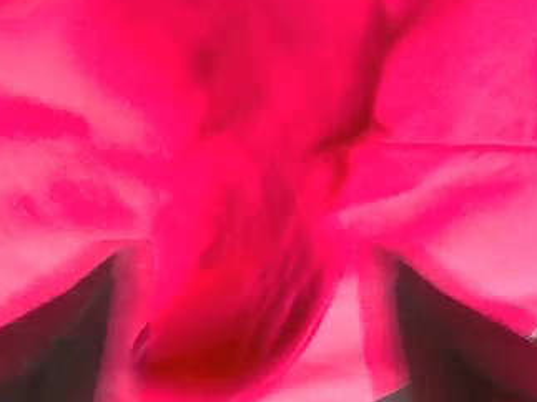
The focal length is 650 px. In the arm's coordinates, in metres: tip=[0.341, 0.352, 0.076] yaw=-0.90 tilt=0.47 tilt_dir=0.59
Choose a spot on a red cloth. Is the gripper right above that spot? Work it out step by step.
Red cloth: pixel (439, 14)
Going straight down, the gripper lands at: (246, 170)
Error right in the image ≈ 0.052 m
Error up in the image ≈ 0.045 m
Image right, in the arm's axes = (cos(yaw), sin(yaw)) = (cos(-0.90), sin(-0.90)) = (0.622, -0.783)
Image up, in the arm's axes = (-sin(yaw), cos(yaw)) = (0.783, 0.622)
Move = error right · image right + error up · image up = 0.052 · (0.622, -0.783) + 0.045 · (0.783, 0.622) = (0.068, -0.013) m
Target = tip + move = (0.341, 0.352) + (0.068, -0.013) = (0.409, 0.339) m
Length of the move = √(0.068² + (-0.013)²) = 0.069 m
Lined up (within 0.02 m)? 0.069 ≥ 0.02, so no
